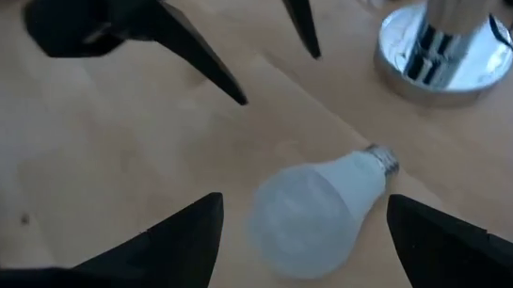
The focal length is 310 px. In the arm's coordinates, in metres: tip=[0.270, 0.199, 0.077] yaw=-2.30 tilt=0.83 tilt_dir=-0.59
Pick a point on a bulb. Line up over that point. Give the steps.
Bulb: pixel (315, 199)
Where the gripper would land: (312, 223)
Gap right in the picture ≈ 0.002 m
Gap up in the picture ≈ 0.011 m
Picture right, in the arm's axes = (cos(yaw), sin(yaw)) = (cos(-2.30), sin(-2.30)) = (-0.666, -0.746)
Picture up, in the arm's axes = (-sin(yaw), cos(yaw)) = (0.746, -0.666)
Move = gap right * picture right + gap up * picture up = 0.002 * (-0.666, -0.746) + 0.011 * (0.746, -0.666) = (0.007, -0.009) m
Goal = tip + move = (0.270, 0.199) + (0.007, -0.009) = (0.277, 0.190) m
Length of the move = sqrt(0.007^2 + (-0.009)^2) = 0.011 m
Lined up already (within 0.02 m)? 0.011 < 0.02, so yes
